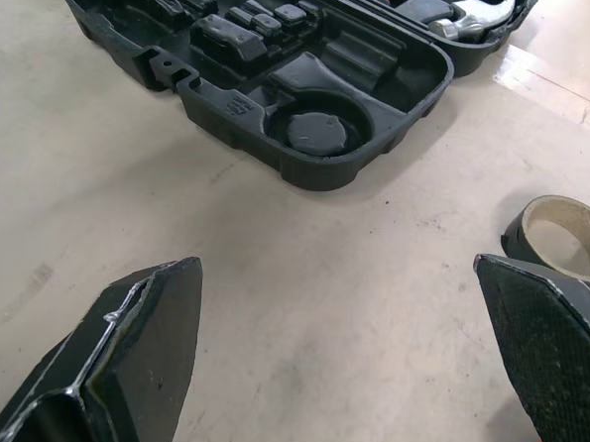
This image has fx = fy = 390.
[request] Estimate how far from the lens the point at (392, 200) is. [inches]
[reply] 8.1 in.
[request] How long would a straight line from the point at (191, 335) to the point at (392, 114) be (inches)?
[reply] 7.1 in.
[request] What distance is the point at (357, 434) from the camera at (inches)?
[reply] 5.8 in.
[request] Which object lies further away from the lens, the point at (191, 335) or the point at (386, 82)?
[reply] The point at (386, 82).
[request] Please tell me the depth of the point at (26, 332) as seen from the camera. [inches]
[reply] 6.3 in.
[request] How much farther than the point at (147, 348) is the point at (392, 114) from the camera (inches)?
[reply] 6.3 in.
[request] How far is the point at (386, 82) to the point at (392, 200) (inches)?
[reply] 4.0 in.
